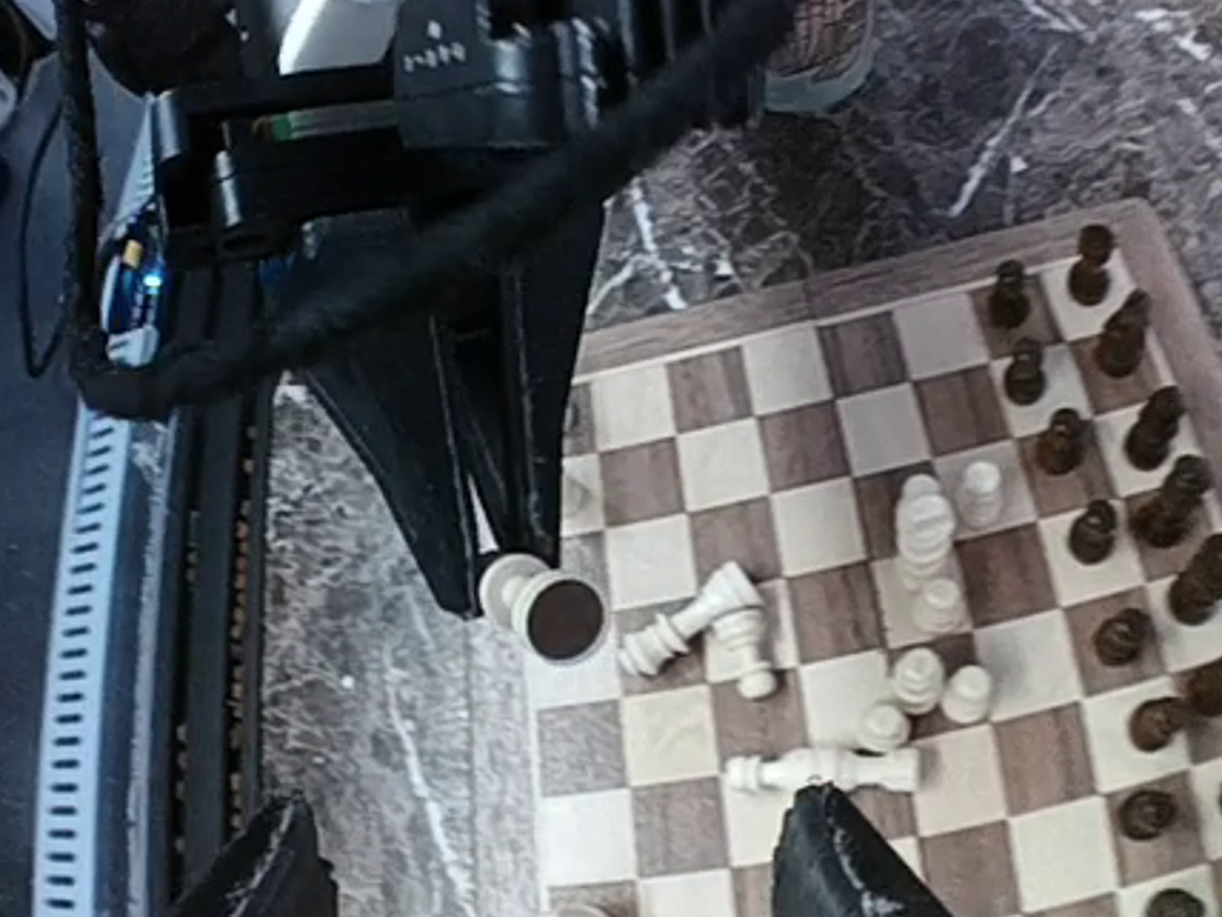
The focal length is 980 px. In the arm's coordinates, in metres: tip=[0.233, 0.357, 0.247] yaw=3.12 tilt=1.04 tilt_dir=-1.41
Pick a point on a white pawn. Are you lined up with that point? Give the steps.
White pawn: at (923, 669)
Going straight down, the gripper lands at: (774, 873)
Error right in the image ≈ 0.053 m
Error up in the image ≈ 0.053 m
Image right, in the arm's axes = (cos(yaw), sin(yaw)) = (cos(3.12), sin(3.12)) = (-1.000, 0.022)
Image up, in the arm's axes = (-sin(yaw), cos(yaw)) = (-0.022, -1.000)
Move = error right × image right + error up × image up = 0.053 × (-1.000, 0.022) + 0.053 × (-0.022, -1.000) = (-0.054, -0.052) m
Goal = tip + move = (0.233, 0.357) + (-0.054, -0.052) = (0.179, 0.305) m
Distance to move = √((-0.054)² + (-0.052)²) = 0.075 m
Lined up (within 0.02 m)? 0.075 ≥ 0.02, so no
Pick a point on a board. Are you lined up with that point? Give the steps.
Board: at (752, 432)
Going straight down, the gripper lands at: (774, 873)
Error right in the image ≈ 0.007 m, ignoring height (the point only appears left of the landing spot because of the viewpoint)
Error up in the image ≈ 0.151 m
Image right, in the arm's axes = (cos(yaw), sin(yaw)) = (cos(3.12), sin(3.12)) = (-1.000, 0.022)
Image up, in the arm's axes = (-sin(yaw), cos(yaw)) = (-0.022, -1.000)
Move = error right × image right + error up × image up = 0.007 × (-1.000, 0.022) + 0.151 × (-0.022, -1.000) = (-0.010, -0.151) m
Goal = tip + move = (0.233, 0.357) + (-0.010, -0.151) = (0.223, 0.206) m
Distance to move = √((-0.010)² + (-0.151)²) = 0.151 m
Lined up (within 0.02 m)? 0.151 ≥ 0.02, so no
